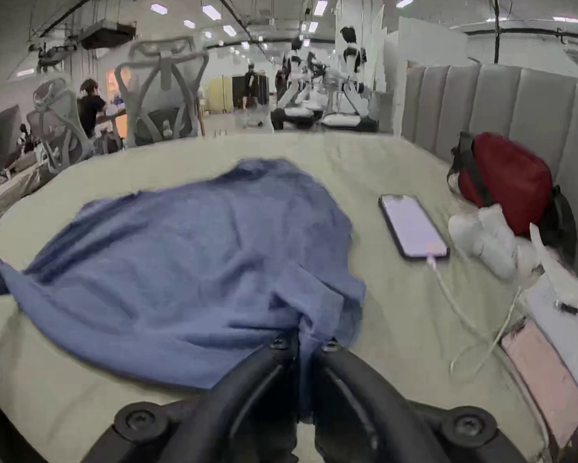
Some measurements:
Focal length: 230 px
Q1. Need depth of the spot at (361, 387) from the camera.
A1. Its depth is about 2.3 inches.

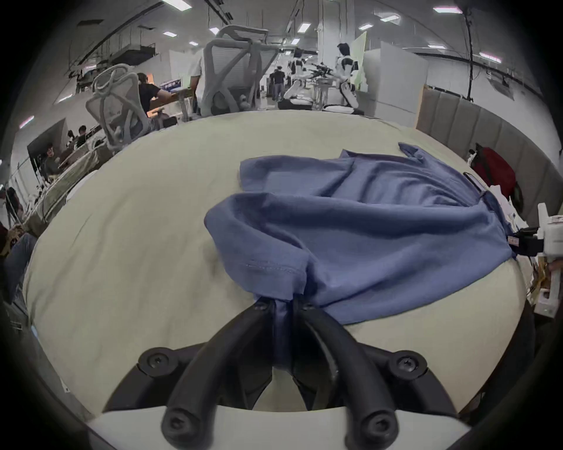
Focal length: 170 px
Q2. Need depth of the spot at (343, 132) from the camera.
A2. Its depth is about 17.7 inches.

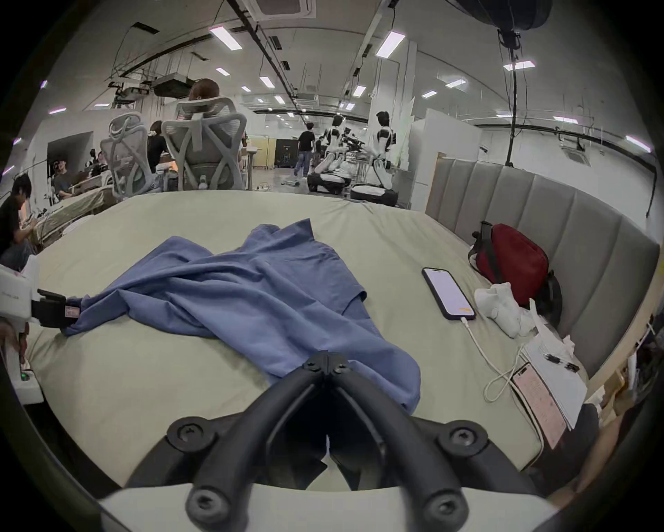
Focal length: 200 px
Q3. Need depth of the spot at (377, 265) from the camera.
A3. Its depth is about 17.0 inches.

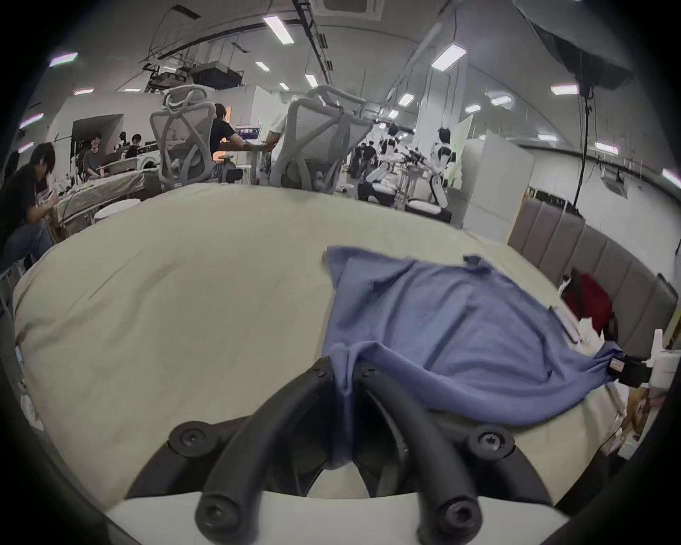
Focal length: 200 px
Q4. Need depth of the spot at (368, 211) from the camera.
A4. Its depth is about 32.1 inches.

